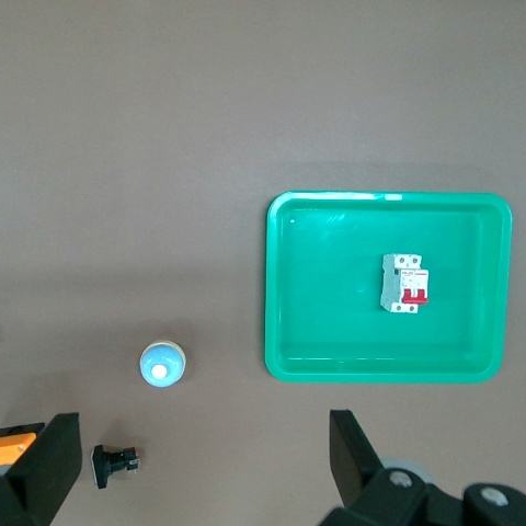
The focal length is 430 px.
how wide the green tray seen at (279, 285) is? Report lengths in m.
0.334 m.
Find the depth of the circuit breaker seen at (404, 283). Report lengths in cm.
54.0 cm.
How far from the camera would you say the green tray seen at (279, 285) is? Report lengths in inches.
23.1 in.
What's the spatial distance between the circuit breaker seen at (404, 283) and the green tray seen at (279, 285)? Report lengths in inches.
6.4 in.
